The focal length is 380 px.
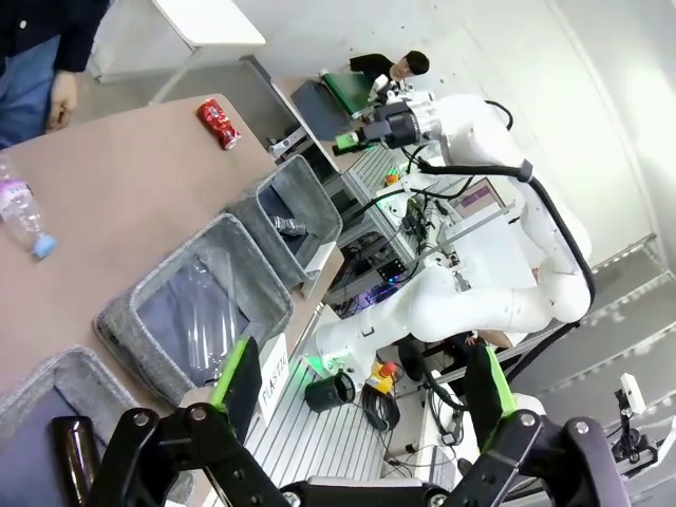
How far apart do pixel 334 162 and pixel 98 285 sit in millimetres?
1496

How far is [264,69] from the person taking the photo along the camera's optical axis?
327.1 cm

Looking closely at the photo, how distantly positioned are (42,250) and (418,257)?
1.83 metres

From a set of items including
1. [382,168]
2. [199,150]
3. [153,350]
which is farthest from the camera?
[382,168]

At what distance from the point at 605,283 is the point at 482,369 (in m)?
3.75

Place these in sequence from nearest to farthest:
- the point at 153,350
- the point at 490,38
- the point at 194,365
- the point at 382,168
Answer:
1. the point at 153,350
2. the point at 194,365
3. the point at 382,168
4. the point at 490,38

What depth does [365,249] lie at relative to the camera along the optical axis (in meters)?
2.40

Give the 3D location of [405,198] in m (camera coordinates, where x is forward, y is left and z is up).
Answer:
(2.123, -0.378, 0.345)

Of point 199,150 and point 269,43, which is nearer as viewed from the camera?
point 199,150

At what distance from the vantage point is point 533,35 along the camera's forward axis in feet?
8.03

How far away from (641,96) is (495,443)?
3.35m

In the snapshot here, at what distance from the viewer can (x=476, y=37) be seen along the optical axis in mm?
2617

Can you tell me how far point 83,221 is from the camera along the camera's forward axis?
0.50 m

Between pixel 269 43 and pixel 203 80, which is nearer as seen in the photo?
pixel 203 80

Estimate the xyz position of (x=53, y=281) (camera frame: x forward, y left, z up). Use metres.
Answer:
(0.426, 0.393, -0.031)

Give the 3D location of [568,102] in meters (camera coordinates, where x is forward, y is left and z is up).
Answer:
(2.622, -1.937, 1.311)

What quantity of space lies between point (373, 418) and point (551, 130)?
2.90m

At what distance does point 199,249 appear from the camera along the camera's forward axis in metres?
0.65

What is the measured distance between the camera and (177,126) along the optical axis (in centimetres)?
78.2

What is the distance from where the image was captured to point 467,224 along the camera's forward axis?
2.03m

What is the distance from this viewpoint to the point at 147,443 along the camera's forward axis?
8.2 centimetres

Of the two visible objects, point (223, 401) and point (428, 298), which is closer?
point (223, 401)

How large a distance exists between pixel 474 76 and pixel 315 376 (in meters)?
2.84
